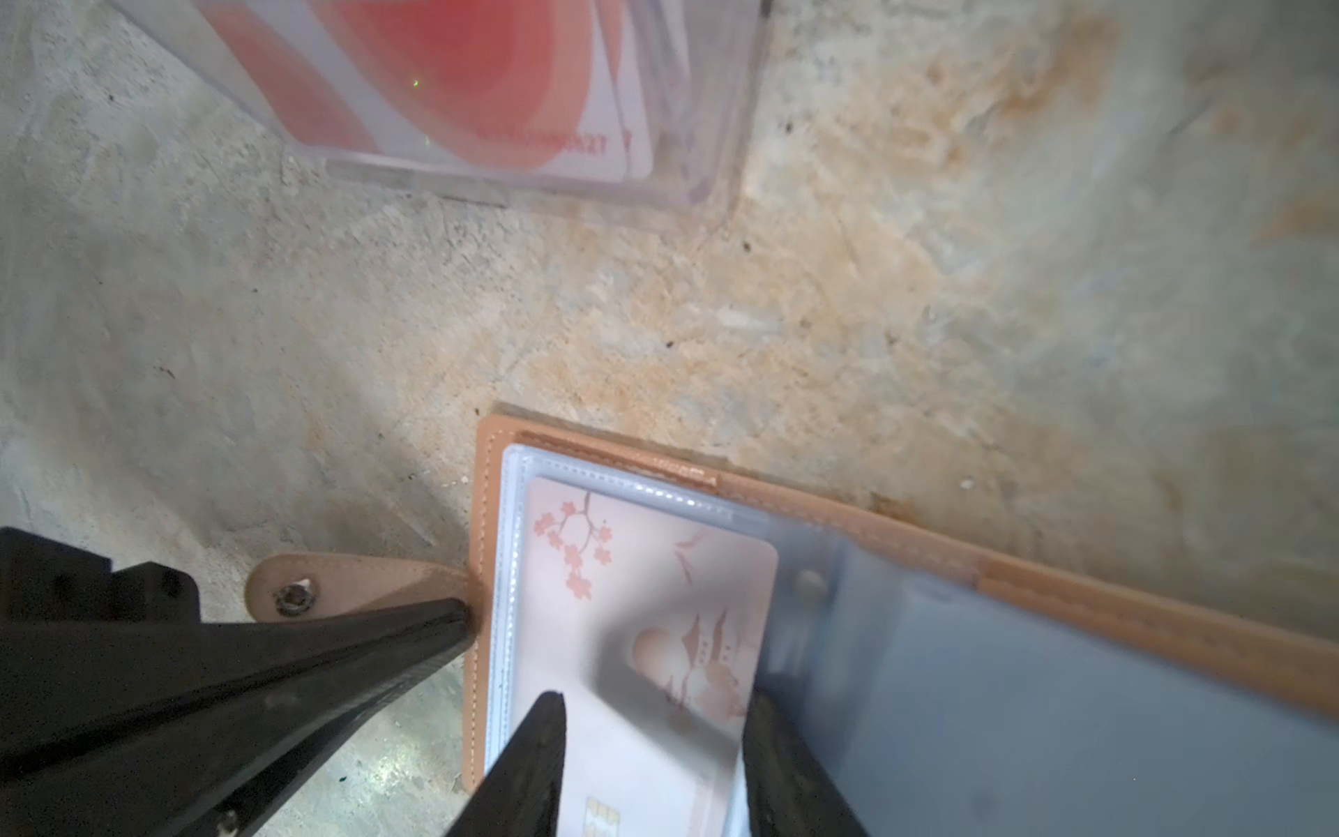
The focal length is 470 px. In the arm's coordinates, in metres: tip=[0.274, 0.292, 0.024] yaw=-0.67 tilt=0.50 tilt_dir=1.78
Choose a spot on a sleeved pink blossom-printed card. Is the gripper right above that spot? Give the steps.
Sleeved pink blossom-printed card: at (630, 572)
Spot straight below the gripper: (671, 680)
Gap right in the image ≈ -0.010 m
Gap up in the image ≈ 0.022 m
Image right, in the arm's axes = (cos(yaw), sin(yaw)) = (cos(-0.67), sin(-0.67)) = (0.784, -0.621)
Image up, in the arm's axes = (-sin(yaw), cos(yaw)) = (0.621, 0.784)
Move = gap right · image right + gap up · image up = -0.010 · (0.784, -0.621) + 0.022 · (0.621, 0.784) = (0.006, 0.023) m
Goal = tip + move = (0.274, 0.292) + (0.006, 0.023) = (0.280, 0.315) m
Length of the move = √(0.006² + 0.023²) = 0.024 m
Lined up (within 0.02 m)? 0.024 ≥ 0.02, so no
